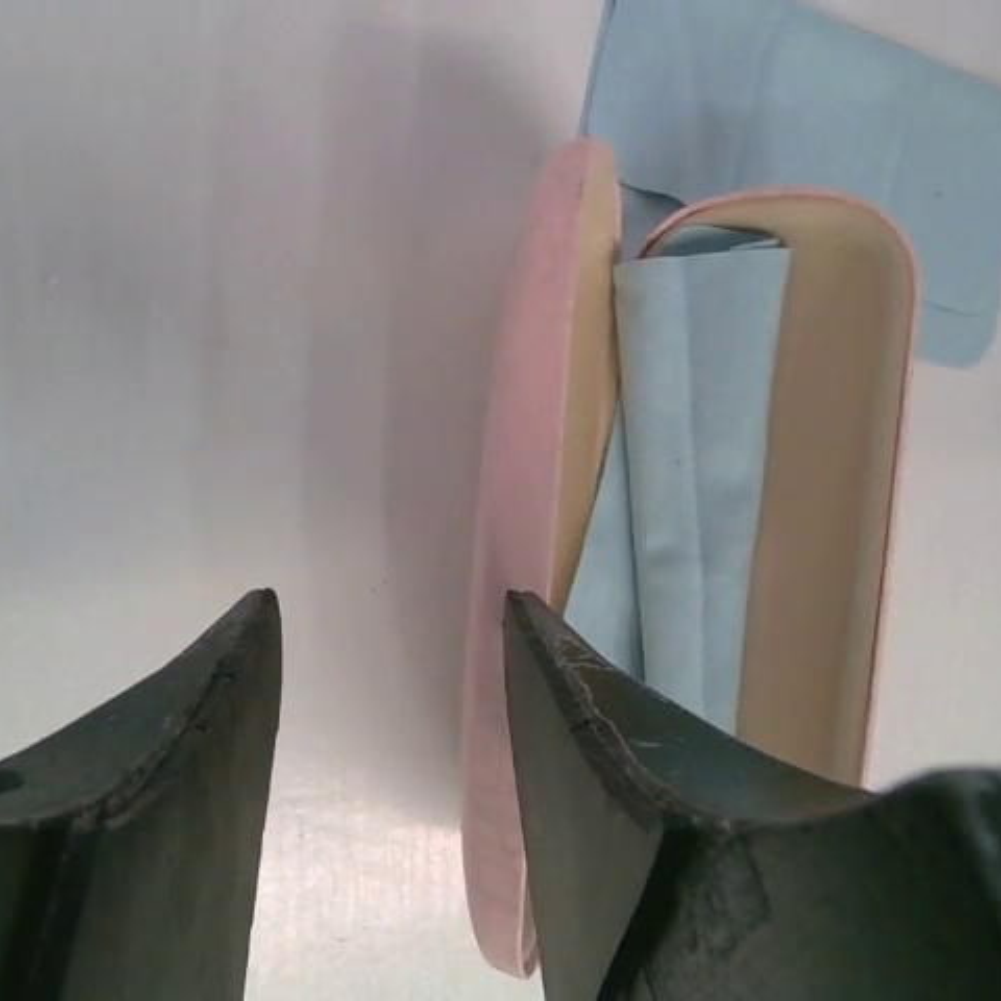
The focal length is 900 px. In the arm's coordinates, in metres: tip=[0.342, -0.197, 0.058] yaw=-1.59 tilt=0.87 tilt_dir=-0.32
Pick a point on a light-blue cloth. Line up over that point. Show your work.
Light-blue cloth: at (749, 94)
Going straight down, the gripper lands at: (321, 574)
Error right in the image ≈ 0.107 m
Error up in the image ≈ 0.113 m
Image right, in the arm's axes = (cos(yaw), sin(yaw)) = (cos(-1.59), sin(-1.59)) = (-0.019, -1.000)
Image up, in the arm's axes = (-sin(yaw), cos(yaw)) = (1.000, -0.019)
Move = error right × image right + error up × image up = 0.107 × (-0.019, -1.000) + 0.113 × (1.000, -0.019) = (0.111, -0.109) m
Goal = tip + move = (0.342, -0.197) + (0.111, -0.109) = (0.453, -0.306) m
Distance to move = √(0.111² + (-0.109)²) = 0.156 m
Lined up to begin with (within 0.02 m)? 0.156 ≥ 0.02, so no
